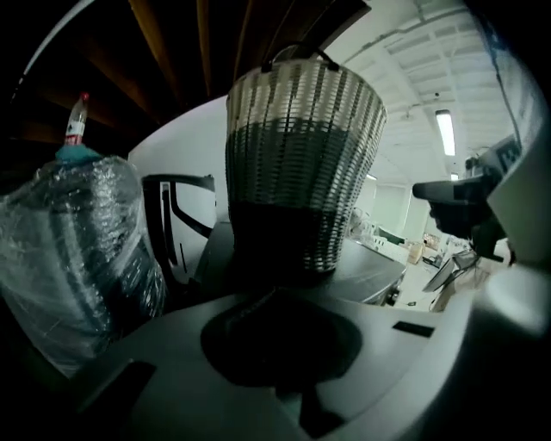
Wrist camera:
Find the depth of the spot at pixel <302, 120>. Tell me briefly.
Depth: 0.182m.

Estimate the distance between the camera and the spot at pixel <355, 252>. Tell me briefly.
Roughly 0.408m from the viewpoint.

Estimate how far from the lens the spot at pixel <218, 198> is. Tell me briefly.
Somewhere near 1.267m.

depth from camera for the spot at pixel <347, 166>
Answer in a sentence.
The camera is 0.225m from the spot at pixel <347, 166>.

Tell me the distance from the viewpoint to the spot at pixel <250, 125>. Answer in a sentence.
The camera is 0.214m from the spot at pixel <250, 125>.

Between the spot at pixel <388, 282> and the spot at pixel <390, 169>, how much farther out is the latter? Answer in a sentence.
The spot at pixel <390, 169> is 3.411m farther back.

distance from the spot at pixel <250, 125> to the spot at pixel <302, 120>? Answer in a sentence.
That's roughly 0.098m.

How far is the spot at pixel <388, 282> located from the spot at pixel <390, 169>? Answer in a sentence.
That's roughly 5.635m.

